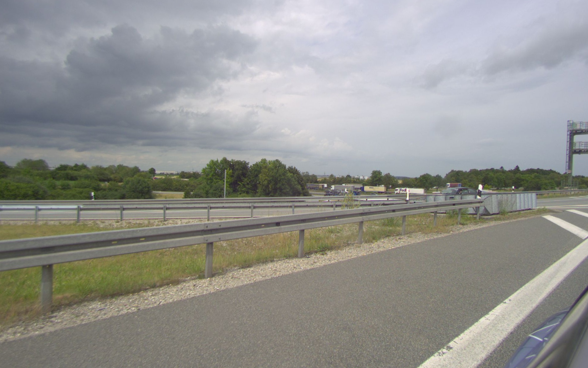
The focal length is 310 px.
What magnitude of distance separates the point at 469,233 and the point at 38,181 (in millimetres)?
96172

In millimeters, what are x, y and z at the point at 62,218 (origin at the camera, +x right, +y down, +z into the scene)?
(-11842, 1667, 15834)

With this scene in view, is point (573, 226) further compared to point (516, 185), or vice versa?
point (516, 185)

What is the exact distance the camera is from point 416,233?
892cm

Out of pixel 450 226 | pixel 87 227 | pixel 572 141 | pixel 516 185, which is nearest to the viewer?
pixel 450 226

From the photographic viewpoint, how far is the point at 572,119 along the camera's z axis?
48.8 meters

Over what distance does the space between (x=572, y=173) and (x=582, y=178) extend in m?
2.26

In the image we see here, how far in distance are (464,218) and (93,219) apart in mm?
16267

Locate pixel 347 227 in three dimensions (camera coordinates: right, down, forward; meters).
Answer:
(1.82, 1.43, 10.77)

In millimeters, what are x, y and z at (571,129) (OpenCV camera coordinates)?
(42473, -7998, 48716)

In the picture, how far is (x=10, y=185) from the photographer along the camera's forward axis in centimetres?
5784

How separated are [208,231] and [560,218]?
14.2 meters

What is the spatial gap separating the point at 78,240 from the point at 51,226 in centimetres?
534

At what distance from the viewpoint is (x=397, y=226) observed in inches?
440

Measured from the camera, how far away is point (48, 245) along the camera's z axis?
879cm

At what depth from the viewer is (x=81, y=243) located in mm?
8994

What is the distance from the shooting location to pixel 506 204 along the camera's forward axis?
14.2 metres

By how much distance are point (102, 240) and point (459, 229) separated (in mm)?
10894

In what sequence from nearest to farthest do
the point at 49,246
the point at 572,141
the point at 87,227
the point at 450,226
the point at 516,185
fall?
the point at 49,246
the point at 450,226
the point at 87,227
the point at 516,185
the point at 572,141

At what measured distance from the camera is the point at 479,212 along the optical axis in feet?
43.7

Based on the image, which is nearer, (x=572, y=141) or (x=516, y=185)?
(x=516, y=185)

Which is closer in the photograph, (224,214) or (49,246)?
(49,246)

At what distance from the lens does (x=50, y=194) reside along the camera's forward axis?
73820 mm
